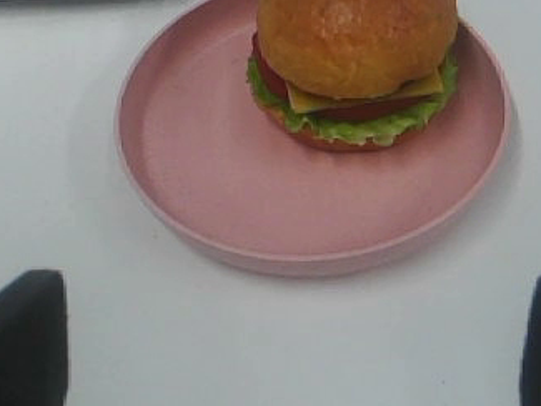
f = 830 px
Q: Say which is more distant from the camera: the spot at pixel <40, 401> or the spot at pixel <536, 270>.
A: the spot at pixel <536, 270>
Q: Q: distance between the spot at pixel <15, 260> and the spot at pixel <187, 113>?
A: 11.9 centimetres
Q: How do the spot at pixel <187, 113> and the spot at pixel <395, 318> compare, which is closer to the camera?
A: the spot at pixel <395, 318>
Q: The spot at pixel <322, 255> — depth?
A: 38.1 centimetres
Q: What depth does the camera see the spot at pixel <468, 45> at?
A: 44.0 centimetres
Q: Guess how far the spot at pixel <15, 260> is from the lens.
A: 43.7 centimetres
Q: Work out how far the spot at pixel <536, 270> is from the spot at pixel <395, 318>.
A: 7.2 centimetres
